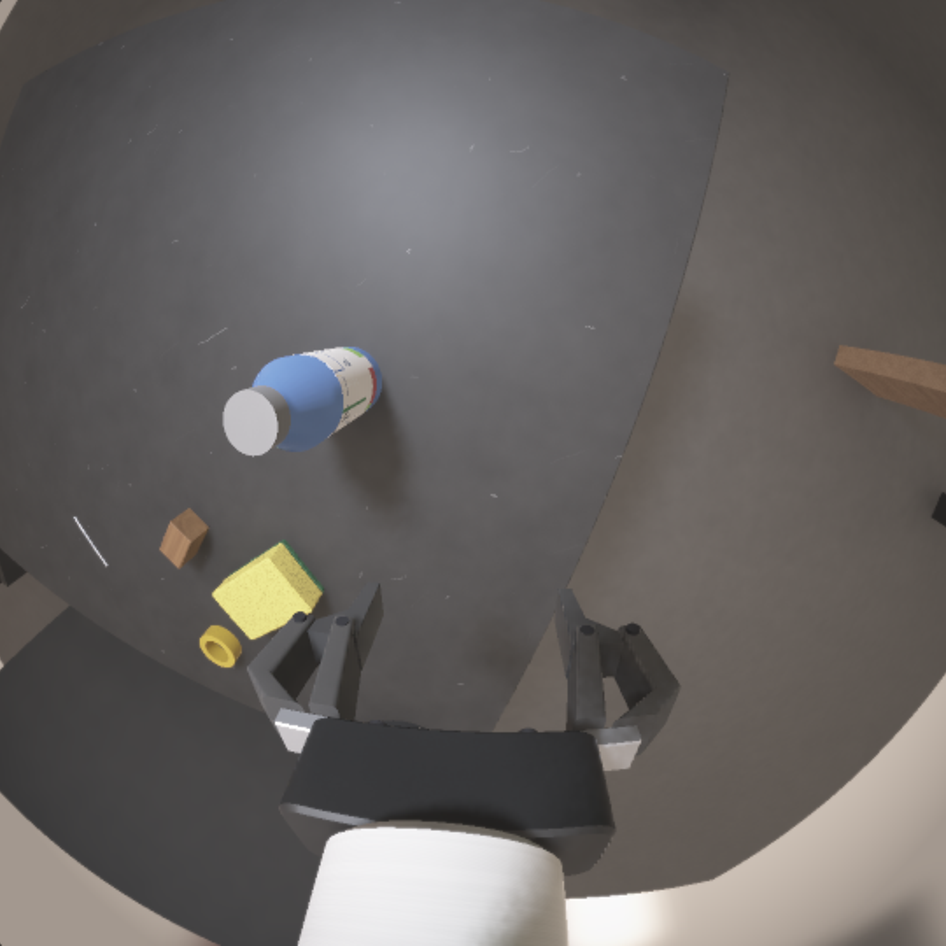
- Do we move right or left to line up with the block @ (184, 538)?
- Left for the block @ (184, 538).
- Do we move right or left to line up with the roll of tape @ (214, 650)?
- Left for the roll of tape @ (214, 650).
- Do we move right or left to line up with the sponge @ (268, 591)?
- Left for the sponge @ (268, 591).
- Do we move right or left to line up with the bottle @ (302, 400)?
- Left for the bottle @ (302, 400).
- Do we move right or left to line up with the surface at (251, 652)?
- Left for the surface at (251, 652).
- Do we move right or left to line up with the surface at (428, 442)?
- Left for the surface at (428, 442).
